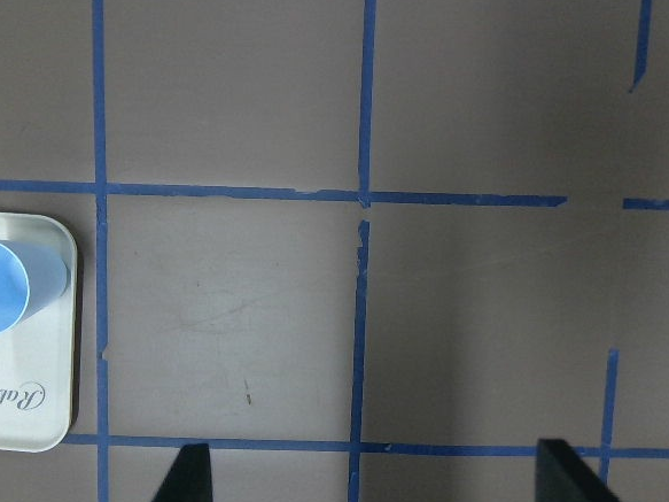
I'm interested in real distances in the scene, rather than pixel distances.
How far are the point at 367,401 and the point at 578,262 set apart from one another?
234 millimetres

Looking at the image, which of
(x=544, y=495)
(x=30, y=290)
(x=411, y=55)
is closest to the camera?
(x=544, y=495)

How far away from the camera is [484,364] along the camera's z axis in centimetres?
50.0

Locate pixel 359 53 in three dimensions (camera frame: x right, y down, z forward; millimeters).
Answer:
(22, -174, 474)

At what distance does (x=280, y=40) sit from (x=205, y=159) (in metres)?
0.123

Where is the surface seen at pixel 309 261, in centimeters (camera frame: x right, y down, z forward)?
(-2.3, 1.0, 49.0)

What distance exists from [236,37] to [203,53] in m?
0.033

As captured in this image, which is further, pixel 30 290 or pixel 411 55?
pixel 411 55

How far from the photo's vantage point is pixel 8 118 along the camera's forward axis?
47.5cm

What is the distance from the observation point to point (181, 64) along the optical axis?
1.553 ft

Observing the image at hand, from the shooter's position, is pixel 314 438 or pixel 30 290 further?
pixel 314 438

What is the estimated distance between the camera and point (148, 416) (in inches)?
19.70

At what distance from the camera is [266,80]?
475mm

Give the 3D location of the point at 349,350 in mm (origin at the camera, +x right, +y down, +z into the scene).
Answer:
(14, 94, 497)

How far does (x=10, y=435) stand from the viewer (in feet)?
1.634

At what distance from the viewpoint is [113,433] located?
1.645 ft

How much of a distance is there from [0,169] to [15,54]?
0.336 feet

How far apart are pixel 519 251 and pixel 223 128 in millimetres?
291

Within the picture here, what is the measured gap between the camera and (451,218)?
488 mm

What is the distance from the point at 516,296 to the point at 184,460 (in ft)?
1.368

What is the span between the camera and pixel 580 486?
119 mm

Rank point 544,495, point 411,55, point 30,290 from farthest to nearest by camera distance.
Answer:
point 411,55
point 30,290
point 544,495

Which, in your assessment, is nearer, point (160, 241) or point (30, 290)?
point (30, 290)
